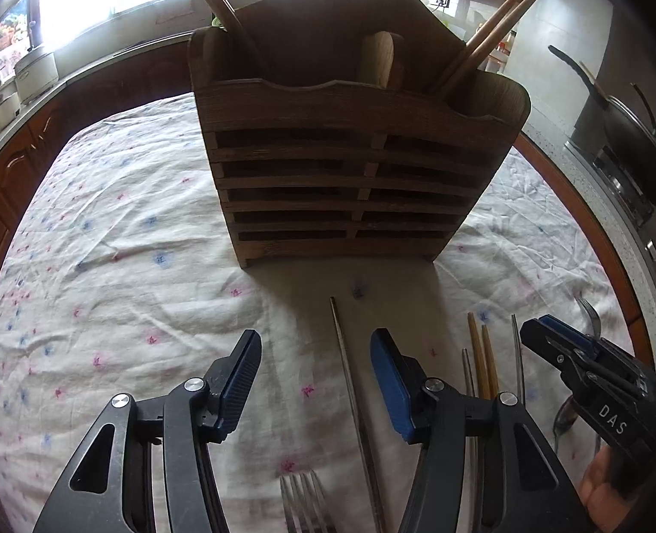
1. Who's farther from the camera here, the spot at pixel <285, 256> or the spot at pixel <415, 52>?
The spot at pixel <285, 256>
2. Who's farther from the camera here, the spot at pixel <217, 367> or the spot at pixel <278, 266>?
The spot at pixel <278, 266>
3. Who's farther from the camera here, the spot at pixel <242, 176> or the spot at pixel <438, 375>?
The spot at pixel <438, 375>
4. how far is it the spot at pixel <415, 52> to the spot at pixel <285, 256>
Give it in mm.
~152 millimeters
